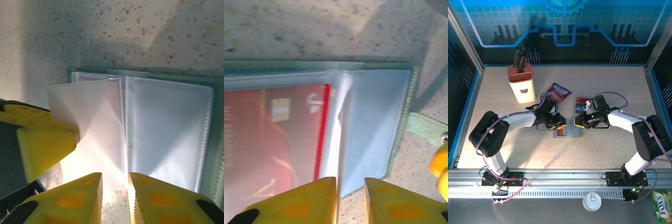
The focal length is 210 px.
> What left-right shift would put the TCP in line with the card holder at (379,116)? Tell me briefly.
0.8 in right.
> At what distance from the camera does the card holder at (379,116) appear? Tell me briefly.
Maybe 5.8 in.
